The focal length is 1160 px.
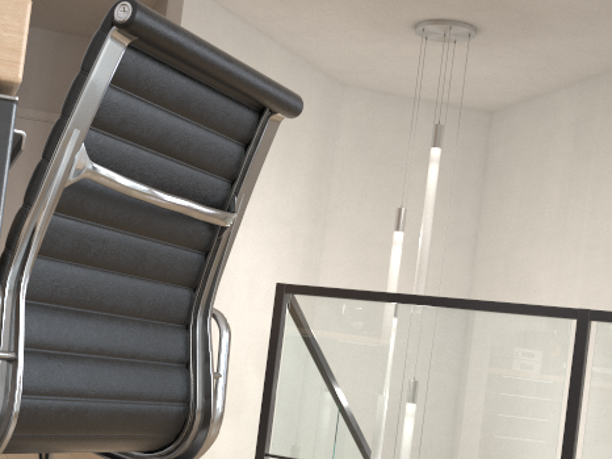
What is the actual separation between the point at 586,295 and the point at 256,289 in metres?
2.11

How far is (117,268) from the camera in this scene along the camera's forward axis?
5.21ft

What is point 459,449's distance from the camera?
5542 millimetres

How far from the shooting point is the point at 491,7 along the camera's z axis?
22.1 feet

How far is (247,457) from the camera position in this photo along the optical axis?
309 inches

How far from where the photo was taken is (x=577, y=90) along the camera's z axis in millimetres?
8120

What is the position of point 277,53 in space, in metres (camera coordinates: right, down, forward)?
(-0.20, -1.17, 7.90)

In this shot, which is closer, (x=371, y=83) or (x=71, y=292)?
(x=71, y=292)

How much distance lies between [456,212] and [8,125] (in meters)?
8.62

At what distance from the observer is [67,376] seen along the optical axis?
4.89 feet

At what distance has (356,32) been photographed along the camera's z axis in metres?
7.48

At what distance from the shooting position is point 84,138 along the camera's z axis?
141cm

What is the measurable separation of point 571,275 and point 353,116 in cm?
208

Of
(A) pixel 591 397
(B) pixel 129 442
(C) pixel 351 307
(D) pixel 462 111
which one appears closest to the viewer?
(B) pixel 129 442

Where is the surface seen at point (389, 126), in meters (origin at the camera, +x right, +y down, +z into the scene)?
(0.62, -0.76, 8.95)

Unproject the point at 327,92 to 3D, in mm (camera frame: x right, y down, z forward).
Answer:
(149, -986, 8631)

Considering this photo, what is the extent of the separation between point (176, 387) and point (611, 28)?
18.7 ft

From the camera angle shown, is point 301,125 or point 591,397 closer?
point 591,397

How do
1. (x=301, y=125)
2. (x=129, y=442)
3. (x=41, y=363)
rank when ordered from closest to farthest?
(x=41, y=363)
(x=129, y=442)
(x=301, y=125)

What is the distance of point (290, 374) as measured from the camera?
19.6 ft

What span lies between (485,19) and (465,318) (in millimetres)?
2123

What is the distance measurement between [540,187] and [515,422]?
3.20 m

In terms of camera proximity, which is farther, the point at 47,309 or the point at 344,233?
the point at 344,233
